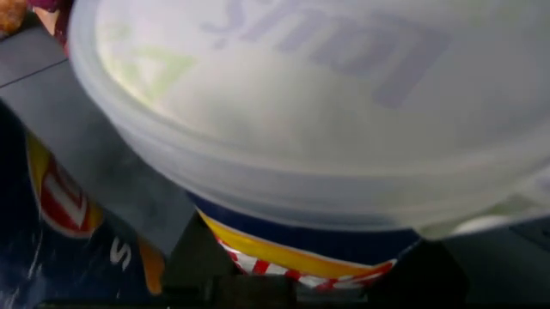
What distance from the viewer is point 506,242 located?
0.22 metres

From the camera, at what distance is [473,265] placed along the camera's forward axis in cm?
20.9

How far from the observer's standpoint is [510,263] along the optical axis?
8.20 inches

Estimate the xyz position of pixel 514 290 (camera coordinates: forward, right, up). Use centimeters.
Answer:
(19.8, 17.2, -9.6)

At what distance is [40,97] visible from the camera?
36.8 cm

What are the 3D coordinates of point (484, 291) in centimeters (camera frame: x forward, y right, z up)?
(19.9, 15.1, -9.7)

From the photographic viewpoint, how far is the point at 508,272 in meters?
0.20

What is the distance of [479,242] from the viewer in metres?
0.22

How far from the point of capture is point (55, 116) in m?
0.34

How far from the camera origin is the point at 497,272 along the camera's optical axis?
0.21 metres

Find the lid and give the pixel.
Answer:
[326, 112]
